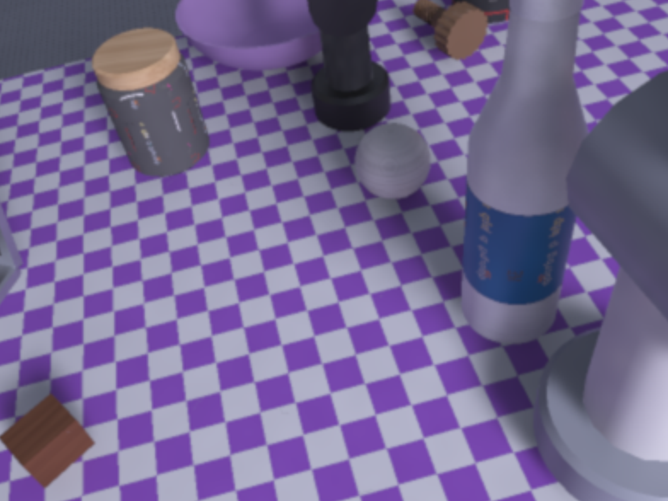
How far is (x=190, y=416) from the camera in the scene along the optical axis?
42.4cm

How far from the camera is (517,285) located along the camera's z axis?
0.391 metres

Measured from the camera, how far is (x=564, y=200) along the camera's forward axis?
347mm

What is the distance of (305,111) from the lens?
62.1 centimetres

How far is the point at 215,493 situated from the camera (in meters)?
0.389

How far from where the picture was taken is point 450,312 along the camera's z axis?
1.494 feet

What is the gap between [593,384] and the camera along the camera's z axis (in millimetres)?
344

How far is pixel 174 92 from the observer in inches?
20.80
